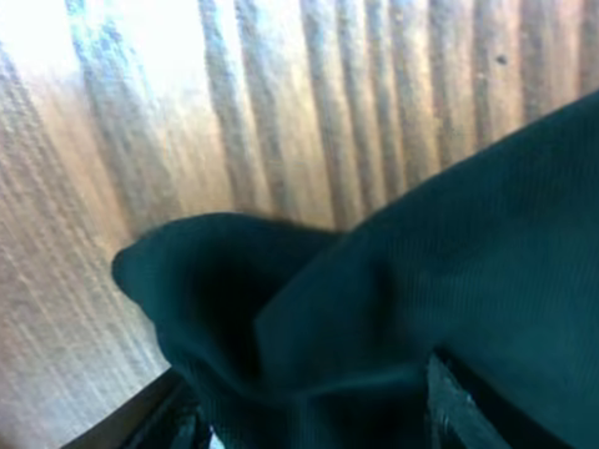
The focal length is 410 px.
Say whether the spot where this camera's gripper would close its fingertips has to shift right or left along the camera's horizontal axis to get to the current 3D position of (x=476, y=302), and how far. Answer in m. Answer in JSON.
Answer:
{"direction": "right", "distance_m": 0.032}

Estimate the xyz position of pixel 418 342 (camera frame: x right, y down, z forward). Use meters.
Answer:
(0.026, 0.026, 0.087)

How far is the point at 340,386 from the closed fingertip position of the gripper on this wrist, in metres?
0.006

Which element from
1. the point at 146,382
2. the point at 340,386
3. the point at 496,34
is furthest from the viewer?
the point at 146,382

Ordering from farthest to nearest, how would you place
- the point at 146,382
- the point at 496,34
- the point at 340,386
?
the point at 146,382 → the point at 340,386 → the point at 496,34

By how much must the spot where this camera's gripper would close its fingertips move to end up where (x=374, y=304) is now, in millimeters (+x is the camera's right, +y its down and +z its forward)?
(11, -17, -9)

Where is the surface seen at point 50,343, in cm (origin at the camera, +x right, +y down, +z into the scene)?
(-7.0, 3.4, 11.8)

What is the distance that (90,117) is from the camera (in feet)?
0.29

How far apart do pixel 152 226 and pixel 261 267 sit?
2.8 centimetres

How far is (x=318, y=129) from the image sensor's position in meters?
0.08

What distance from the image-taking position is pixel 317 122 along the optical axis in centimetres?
8.1

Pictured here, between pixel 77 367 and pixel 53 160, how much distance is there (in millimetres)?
62

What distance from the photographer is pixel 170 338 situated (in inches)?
3.71

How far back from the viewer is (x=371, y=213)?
0.09 m

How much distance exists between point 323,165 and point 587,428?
87 millimetres

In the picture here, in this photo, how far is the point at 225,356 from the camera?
9.2 centimetres

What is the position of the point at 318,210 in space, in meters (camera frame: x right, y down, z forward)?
(0.004, -0.003, 0.088)

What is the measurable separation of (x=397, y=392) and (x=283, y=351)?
29 mm

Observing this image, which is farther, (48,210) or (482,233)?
(48,210)

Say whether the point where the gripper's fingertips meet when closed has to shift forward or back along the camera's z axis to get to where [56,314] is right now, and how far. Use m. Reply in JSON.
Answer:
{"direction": "forward", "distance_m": 0.018}

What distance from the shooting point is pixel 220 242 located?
8.9 centimetres

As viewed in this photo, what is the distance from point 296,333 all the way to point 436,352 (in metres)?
0.03

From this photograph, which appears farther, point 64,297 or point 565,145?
point 64,297

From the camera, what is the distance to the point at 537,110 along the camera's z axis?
73 millimetres

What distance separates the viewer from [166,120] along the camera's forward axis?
0.09 meters

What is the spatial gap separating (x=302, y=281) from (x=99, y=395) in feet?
0.26

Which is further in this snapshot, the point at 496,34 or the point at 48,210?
the point at 48,210
